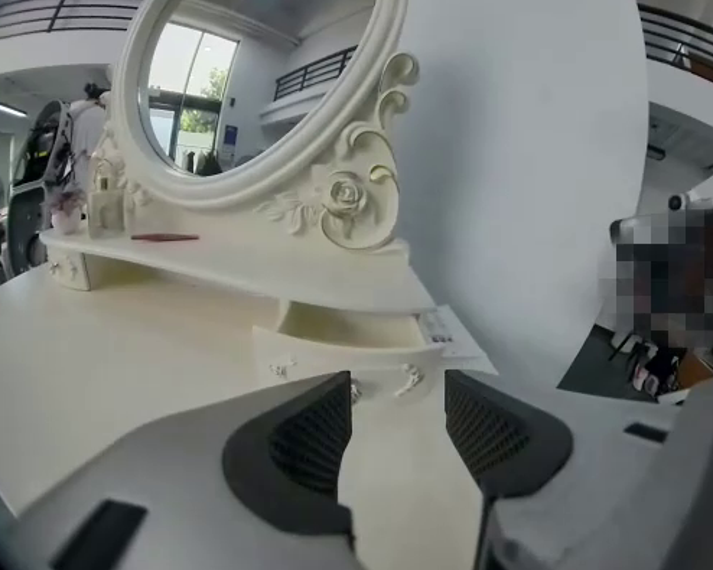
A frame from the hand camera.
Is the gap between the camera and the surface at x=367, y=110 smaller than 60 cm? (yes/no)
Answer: yes
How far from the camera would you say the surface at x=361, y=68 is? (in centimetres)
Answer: 21.9 cm
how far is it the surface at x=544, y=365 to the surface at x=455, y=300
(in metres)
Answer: 0.287 m
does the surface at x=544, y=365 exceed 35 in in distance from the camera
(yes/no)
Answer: no
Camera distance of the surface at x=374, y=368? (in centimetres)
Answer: 18.3 cm
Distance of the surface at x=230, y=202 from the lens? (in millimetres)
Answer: 303 mm
